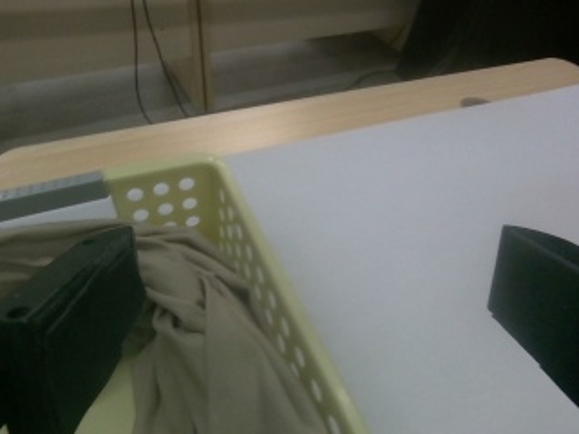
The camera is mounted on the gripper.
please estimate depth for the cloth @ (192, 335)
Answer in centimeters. 17.0
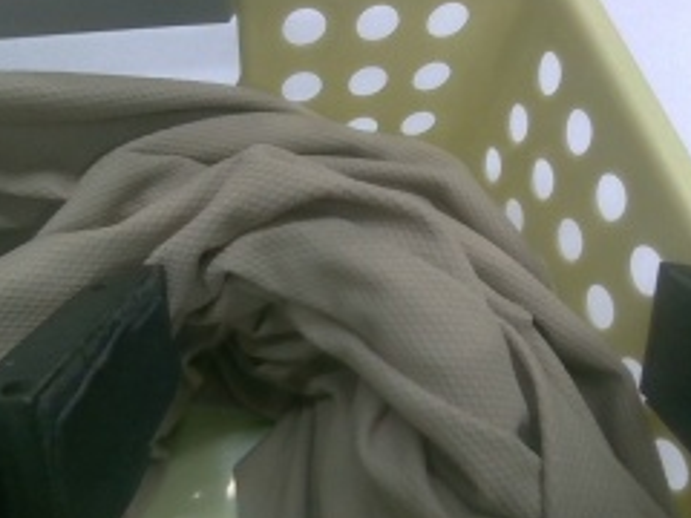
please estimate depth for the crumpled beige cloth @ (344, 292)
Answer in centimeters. 8.2
